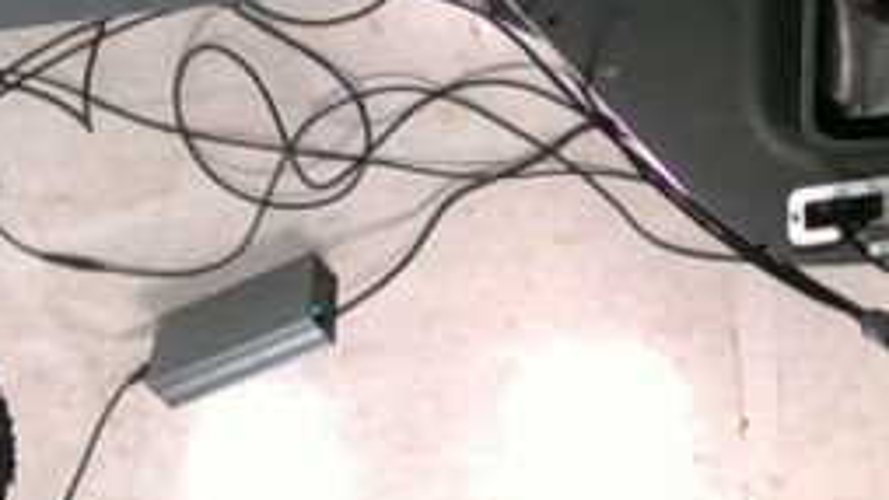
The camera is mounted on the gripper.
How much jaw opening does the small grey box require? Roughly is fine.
10 centimetres
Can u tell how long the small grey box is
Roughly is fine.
21 centimetres
